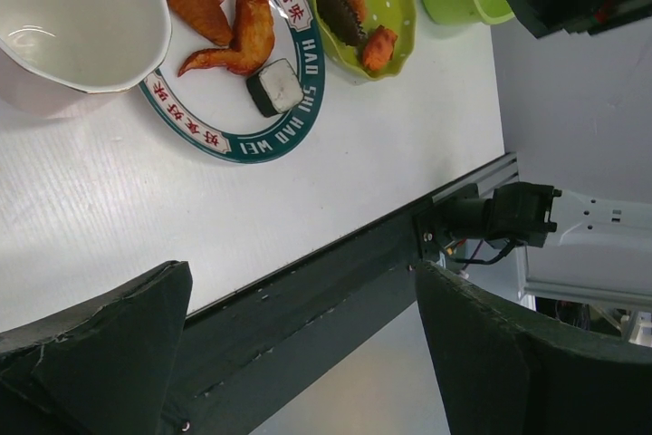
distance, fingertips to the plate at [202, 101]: 23.4 cm
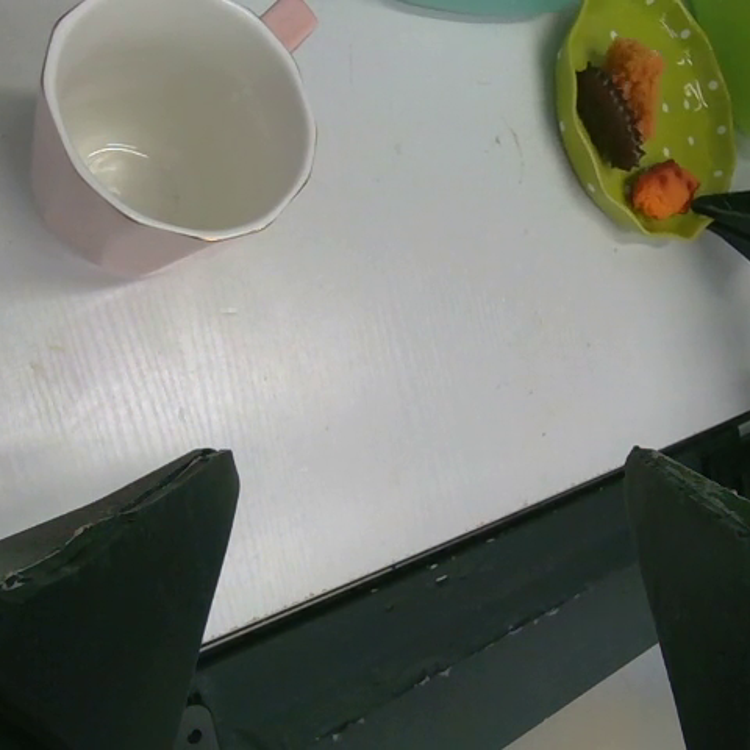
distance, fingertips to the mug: 20.8 cm
